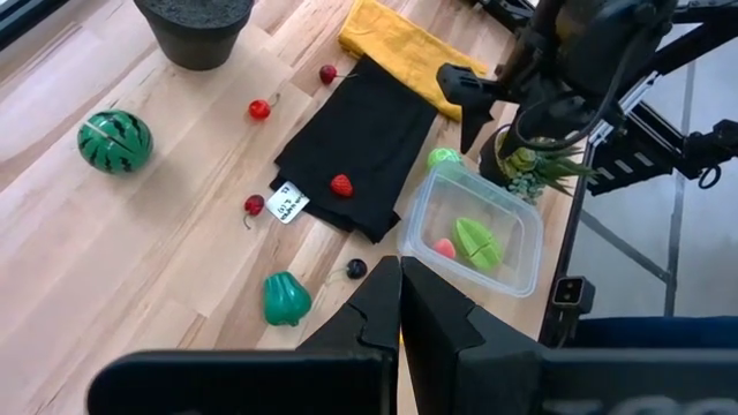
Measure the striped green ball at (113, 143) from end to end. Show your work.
Physical span ~ 6.0 cm
Opposite edges: (101, 170), (129, 113)
Span in the image = sqrt((129 - 101)**2 + (170 - 113)**2) = 64 px
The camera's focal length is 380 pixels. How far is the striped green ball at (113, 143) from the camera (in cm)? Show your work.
Depth = focal length * physical span / span in the image = 380 * 6.0 / 64 = 35.6 cm
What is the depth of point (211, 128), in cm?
43.7
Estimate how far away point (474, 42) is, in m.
0.660
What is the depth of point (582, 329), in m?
0.560
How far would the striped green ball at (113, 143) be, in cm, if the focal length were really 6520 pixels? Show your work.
Depth = focal length * physical span / span in the image = 6520 * 6.0 / 64 = 611.2 cm
